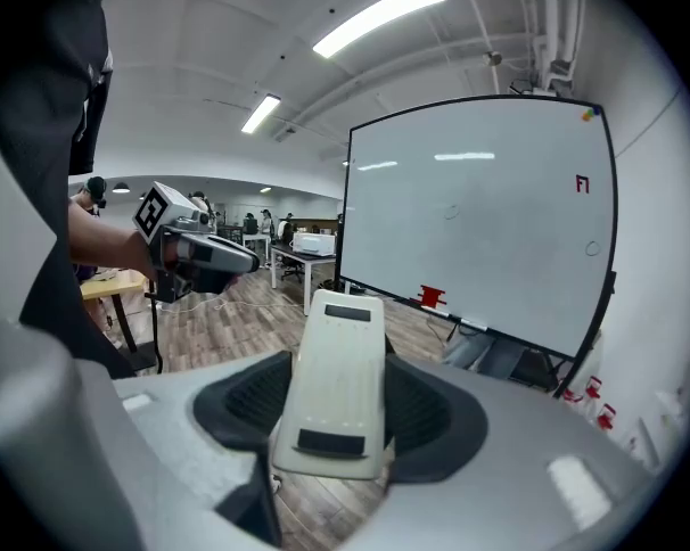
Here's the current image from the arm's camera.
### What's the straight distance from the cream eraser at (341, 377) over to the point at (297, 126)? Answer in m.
4.854 m

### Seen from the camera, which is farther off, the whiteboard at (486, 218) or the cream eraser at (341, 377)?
the whiteboard

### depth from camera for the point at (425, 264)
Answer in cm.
75.6 cm

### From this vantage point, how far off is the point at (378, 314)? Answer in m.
0.108 m

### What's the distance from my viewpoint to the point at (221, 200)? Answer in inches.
159.5 in

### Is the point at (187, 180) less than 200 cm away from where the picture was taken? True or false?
false

